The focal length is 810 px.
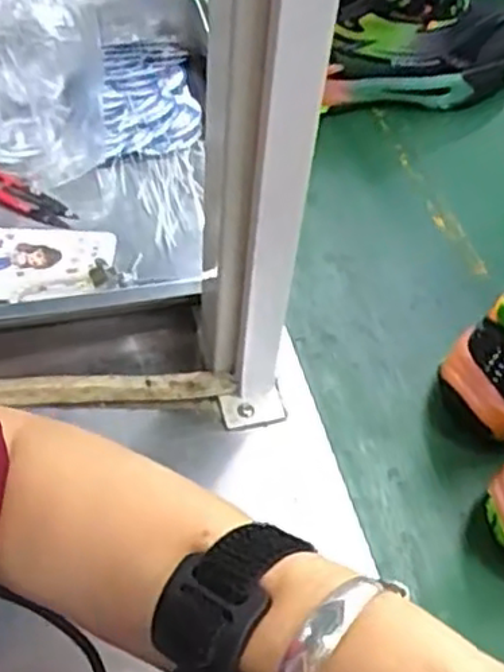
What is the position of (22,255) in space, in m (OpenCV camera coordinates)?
(-0.168, -0.058, 0.594)

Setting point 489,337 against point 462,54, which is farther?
point 462,54

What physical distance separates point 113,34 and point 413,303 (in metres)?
0.363

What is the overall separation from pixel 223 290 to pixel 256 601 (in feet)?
0.965

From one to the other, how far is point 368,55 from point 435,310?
0.246 metres

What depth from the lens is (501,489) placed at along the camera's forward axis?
0.497 meters

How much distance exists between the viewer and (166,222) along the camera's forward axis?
0.632 metres

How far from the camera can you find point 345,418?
57.6 cm

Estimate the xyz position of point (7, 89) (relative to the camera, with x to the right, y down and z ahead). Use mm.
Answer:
(-199, -198, 672)

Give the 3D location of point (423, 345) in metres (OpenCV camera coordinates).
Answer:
(0.126, 0.008, 0.611)

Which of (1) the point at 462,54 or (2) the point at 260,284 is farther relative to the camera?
(1) the point at 462,54

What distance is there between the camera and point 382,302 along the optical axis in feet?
2.122

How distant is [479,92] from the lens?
0.775 meters

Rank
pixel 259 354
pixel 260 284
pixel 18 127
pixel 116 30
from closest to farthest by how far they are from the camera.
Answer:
pixel 260 284 → pixel 259 354 → pixel 18 127 → pixel 116 30

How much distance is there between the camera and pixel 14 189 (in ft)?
2.096

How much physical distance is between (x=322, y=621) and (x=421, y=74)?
637 millimetres

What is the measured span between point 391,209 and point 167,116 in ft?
0.668

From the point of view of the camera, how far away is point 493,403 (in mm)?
542

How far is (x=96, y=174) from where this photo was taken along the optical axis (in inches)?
26.13

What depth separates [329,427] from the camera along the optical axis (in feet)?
1.897

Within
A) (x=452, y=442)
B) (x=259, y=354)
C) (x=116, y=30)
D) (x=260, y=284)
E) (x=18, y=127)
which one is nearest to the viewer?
(x=260, y=284)

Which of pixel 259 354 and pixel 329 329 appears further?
pixel 329 329

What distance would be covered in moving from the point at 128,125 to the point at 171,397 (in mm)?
262
